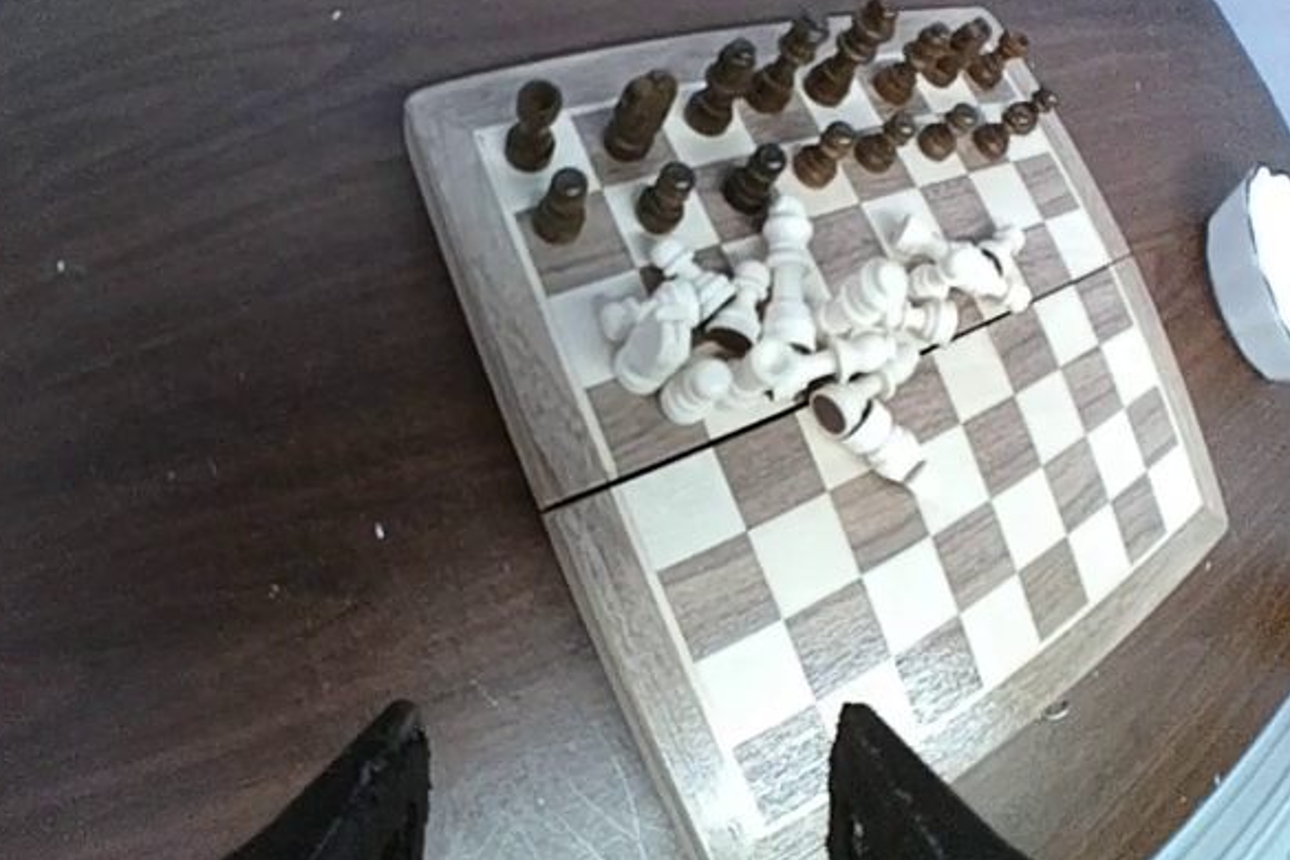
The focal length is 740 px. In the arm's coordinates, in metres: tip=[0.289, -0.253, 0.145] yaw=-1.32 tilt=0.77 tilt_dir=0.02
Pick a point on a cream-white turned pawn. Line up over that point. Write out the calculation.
Cream-white turned pawn: pixel (788, 228)
Spot straight below the gripper: (536, 663)
Gap right in the image: about 0.072 m
Gap up in the image: about 0.135 m
Image right, in the arm's axes = (cos(yaw), sin(yaw)) = (cos(-1.32), sin(-1.32)) = (0.248, -0.969)
Image up, in the arm's axes = (-sin(yaw), cos(yaw)) = (0.969, 0.248)
Move = gap right * image right + gap up * image up = 0.072 * (0.248, -0.969) + 0.135 * (0.969, 0.248) = (0.149, -0.036) m
Goal = tip + move = (0.289, -0.253) + (0.149, -0.036) = (0.438, -0.289) m
Length of the move = sqrt(0.149^2 + (-0.036)^2) = 0.153 m
Already lined up (within 0.02 m)? 0.153 >= 0.02, so no
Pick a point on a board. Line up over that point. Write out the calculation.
Board: pixel (587, 435)
Spot straight below the gripper: (536, 663)
Gap right in the image: about 0.010 m
Gap up in the image: about 0.068 m
Image right, in the arm's axes = (cos(yaw), sin(yaw)) = (cos(-1.32), sin(-1.32)) = (0.248, -0.969)
Image up, in the arm's axes = (-sin(yaw), cos(yaw)) = (0.969, 0.248)
Move = gap right * image right + gap up * image up = 0.010 * (0.248, -0.969) + 0.068 * (0.969, 0.248) = (0.068, 0.007) m
Goal = tip + move = (0.289, -0.253) + (0.068, 0.007) = (0.357, -0.246) m
Length of the move = sqrt(0.068^2 + 0.007^2) = 0.068 m
Already lined up (within 0.02 m)? 0.068 >= 0.02, so no
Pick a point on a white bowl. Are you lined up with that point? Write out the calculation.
White bowl: pixel (1238, 283)
Spot straight below the gripper: (536, 663)
Gap right in the image: about 0.376 m
Gap up in the image: about 0.164 m
Image right, in the arm's axes = (cos(yaw), sin(yaw)) = (cos(-1.32), sin(-1.32)) = (0.248, -0.969)
Image up, in the arm's axes = (-sin(yaw), cos(yaw)) = (0.969, 0.248)
Move = gap right * image right + gap up * image up = 0.376 * (0.248, -0.969) + 0.164 * (0.969, 0.248) = (0.252, -0.324) m
Goal = tip + move = (0.289, -0.253) + (0.252, -0.324) = (0.541, -0.577) m
Length of the move = sqrt(0.252^2 + (-0.324)^2) = 0.410 m
Lined up (within 0.02 m)? 0.410 >= 0.02, so no
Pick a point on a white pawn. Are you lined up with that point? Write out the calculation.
White pawn: pixel (695, 391)
Spot straight below the gripper: (536, 663)
Gap right in the image: about 0.041 m
Gap up in the image: about 0.080 m
Image right, in the arm's axes = (cos(yaw), sin(yaw)) = (cos(-1.32), sin(-1.32)) = (0.248, -0.969)
Image up, in the arm's axes = (-sin(yaw), cos(yaw)) = (0.969, 0.248)
Move = gap right * image right + gap up * image up = 0.041 * (0.248, -0.969) + 0.080 * (0.969, 0.248) = (0.088, -0.020) m
Goal = tip + move = (0.289, -0.253) + (0.088, -0.020) = (0.377, -0.273) m
Length of the move = sqrt(0.088^2 + (-0.020)^2) = 0.090 m
Lined up (within 0.02 m)? 0.090 >= 0.02, so no
